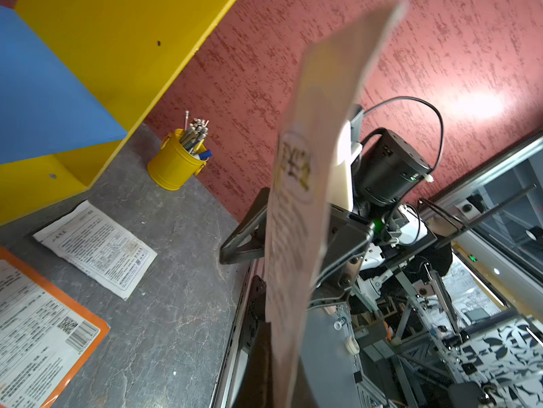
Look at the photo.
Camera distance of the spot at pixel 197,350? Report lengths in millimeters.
Approximately 404 millimeters.

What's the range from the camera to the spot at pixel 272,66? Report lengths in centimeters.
Looks like 63.2 centimeters.

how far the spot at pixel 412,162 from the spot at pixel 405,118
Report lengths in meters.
About 0.529 meters, straight-line.

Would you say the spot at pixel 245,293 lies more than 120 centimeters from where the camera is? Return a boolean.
false

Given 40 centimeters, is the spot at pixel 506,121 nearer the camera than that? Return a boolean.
false

